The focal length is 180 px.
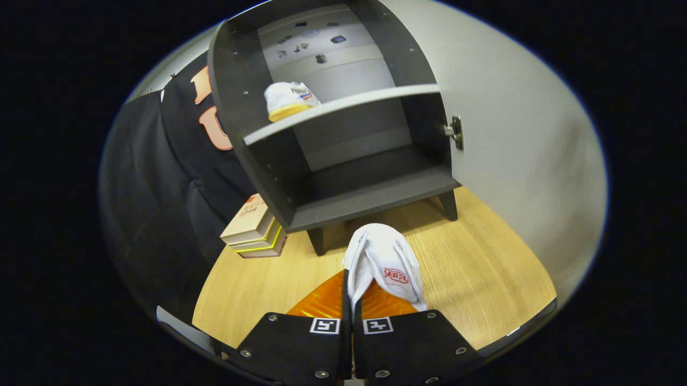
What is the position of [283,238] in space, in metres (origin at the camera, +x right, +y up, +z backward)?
(-0.185, -0.122, -0.453)

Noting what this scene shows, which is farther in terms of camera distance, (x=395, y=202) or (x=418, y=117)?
(x=418, y=117)

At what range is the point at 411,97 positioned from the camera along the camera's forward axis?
33.9 cm

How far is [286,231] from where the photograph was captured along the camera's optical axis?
0.996 feet

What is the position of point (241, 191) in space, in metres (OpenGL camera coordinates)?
(-0.496, 0.047, -0.696)

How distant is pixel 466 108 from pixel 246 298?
59.3 cm

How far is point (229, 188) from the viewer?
70.2cm

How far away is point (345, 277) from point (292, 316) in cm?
5.7

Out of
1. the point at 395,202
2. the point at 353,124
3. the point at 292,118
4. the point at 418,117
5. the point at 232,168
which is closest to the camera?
the point at 292,118

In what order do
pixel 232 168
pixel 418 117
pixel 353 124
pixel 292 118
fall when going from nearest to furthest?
pixel 292 118, pixel 418 117, pixel 353 124, pixel 232 168

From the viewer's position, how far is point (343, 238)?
40.5 centimetres

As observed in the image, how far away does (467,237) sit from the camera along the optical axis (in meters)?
0.296

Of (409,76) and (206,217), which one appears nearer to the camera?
(409,76)

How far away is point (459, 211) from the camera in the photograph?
0.362m

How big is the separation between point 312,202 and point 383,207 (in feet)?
0.494

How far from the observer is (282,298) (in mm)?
291

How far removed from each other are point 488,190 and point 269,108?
350 millimetres

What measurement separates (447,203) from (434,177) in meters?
0.082

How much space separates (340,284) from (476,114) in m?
0.259

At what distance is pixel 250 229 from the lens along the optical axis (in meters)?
0.365

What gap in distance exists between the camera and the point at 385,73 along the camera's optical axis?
38.0cm

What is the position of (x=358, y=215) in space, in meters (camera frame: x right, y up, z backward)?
(0.014, -0.029, -0.294)
